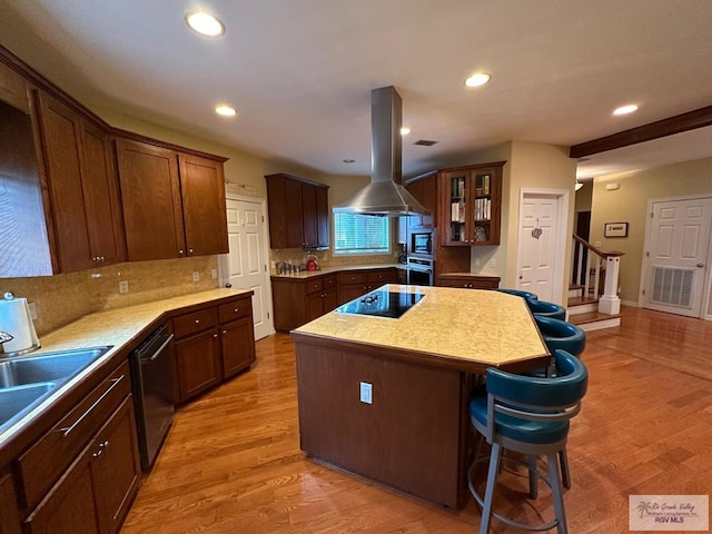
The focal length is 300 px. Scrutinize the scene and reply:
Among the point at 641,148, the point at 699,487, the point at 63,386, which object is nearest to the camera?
the point at 63,386

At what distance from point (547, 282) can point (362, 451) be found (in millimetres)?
3695

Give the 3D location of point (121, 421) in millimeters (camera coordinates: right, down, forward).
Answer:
(-1253, 824, 1580)

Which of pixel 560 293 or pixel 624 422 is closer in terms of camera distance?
pixel 624 422

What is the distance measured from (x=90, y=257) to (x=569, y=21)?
126 inches

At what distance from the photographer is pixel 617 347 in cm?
374

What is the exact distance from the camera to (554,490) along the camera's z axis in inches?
52.1

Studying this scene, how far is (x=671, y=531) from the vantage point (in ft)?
4.86

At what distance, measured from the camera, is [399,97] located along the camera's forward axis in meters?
2.39

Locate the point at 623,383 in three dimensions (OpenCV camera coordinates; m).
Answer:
(2.58, 1.12, 2.85)

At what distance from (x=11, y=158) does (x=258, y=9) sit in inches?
58.1

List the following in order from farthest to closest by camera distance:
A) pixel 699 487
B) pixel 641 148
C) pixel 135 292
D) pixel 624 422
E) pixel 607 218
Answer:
pixel 607 218, pixel 641 148, pixel 135 292, pixel 624 422, pixel 699 487

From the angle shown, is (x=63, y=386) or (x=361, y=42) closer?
(x=63, y=386)

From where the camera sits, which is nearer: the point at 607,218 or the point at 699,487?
the point at 699,487

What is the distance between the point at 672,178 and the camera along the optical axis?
16.6ft

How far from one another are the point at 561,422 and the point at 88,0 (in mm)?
2879

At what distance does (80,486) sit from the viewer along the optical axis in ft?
3.91

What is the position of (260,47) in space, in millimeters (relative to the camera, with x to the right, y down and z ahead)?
(-563, -1301, 1749)

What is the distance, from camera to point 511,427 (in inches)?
51.4

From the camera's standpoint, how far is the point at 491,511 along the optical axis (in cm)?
138

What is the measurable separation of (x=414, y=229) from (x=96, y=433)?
4.42 m

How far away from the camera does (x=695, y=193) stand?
479 cm

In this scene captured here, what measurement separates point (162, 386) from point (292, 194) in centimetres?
300
